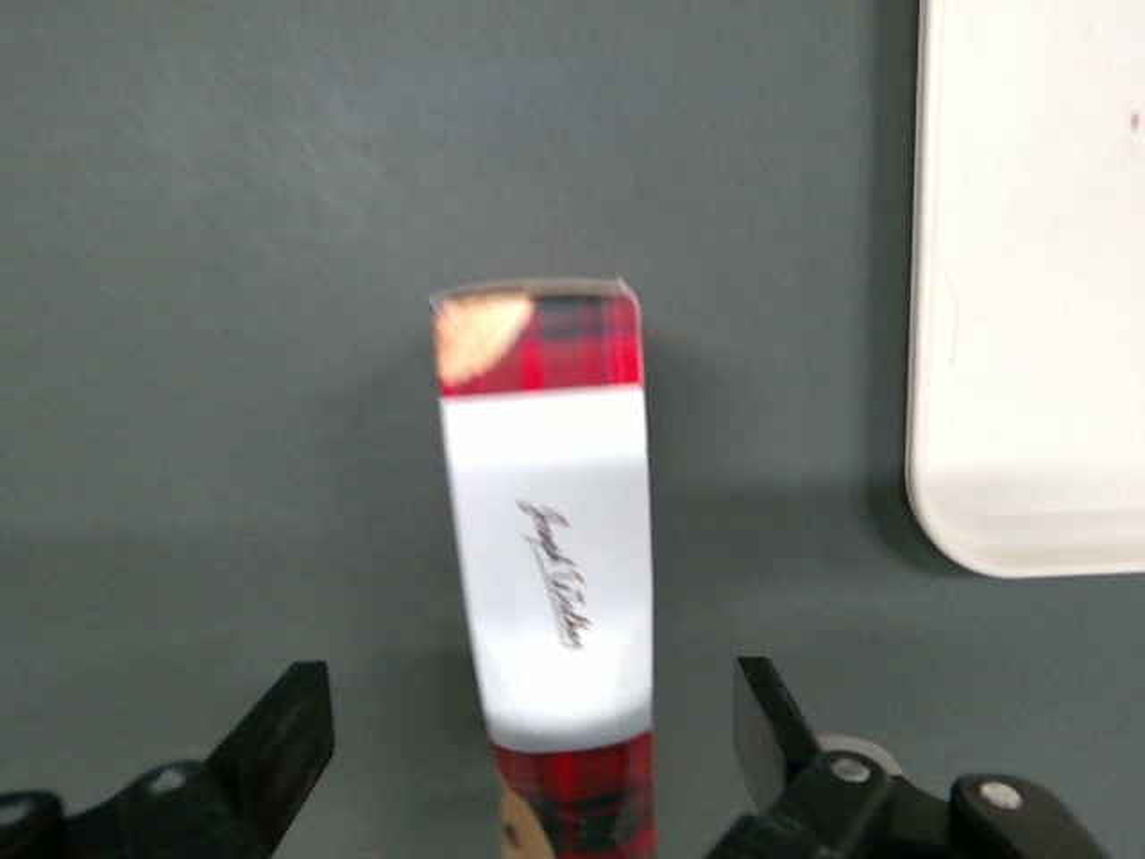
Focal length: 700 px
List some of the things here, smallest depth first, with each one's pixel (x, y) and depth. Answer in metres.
1. red plaid cookie box: [575, 337]; 0.127 m
2. red plaid cookie box: [598, 802]; 0.144 m
3. white plastic tray: [1026, 457]; 0.217 m

